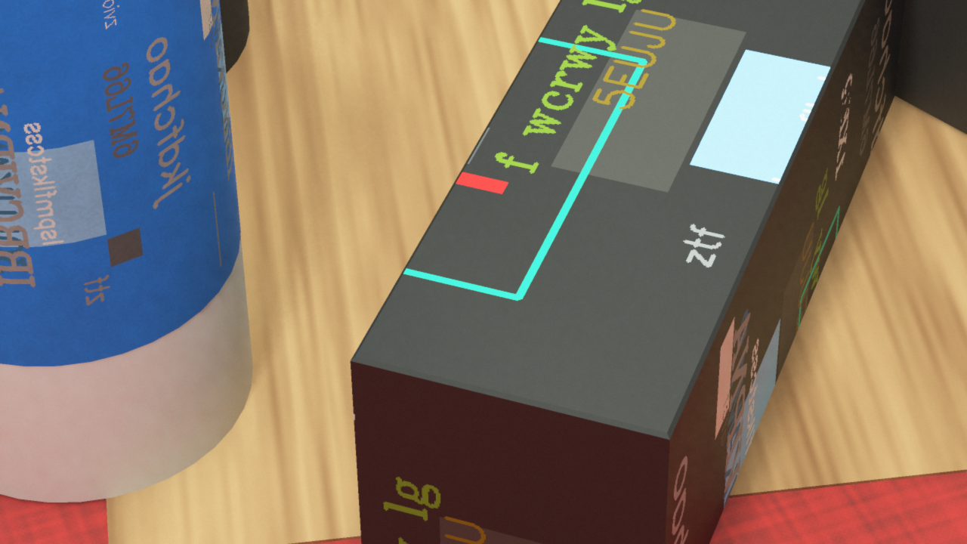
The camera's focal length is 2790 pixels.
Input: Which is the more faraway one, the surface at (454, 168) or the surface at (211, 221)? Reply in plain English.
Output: The surface at (454, 168) is further.
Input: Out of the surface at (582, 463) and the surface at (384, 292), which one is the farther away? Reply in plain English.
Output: the surface at (384, 292)
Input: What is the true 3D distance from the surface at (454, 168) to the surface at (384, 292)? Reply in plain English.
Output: I'd say 4.7 centimeters.
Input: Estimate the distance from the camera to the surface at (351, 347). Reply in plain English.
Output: The surface at (351, 347) sits about 62.9 centimeters away.
